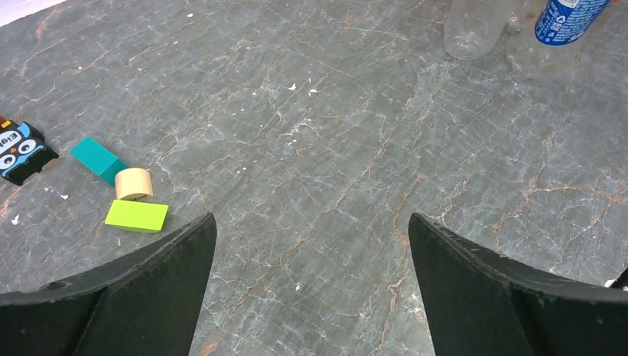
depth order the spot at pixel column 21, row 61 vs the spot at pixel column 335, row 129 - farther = The spot at pixel column 21, row 61
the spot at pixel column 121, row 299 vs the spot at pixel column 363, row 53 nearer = The spot at pixel column 121, row 299
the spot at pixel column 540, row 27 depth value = 33.0 cm
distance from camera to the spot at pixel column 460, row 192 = 32.0 cm
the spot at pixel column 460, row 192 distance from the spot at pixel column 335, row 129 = 14.3 cm
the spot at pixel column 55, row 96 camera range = 40.0 cm
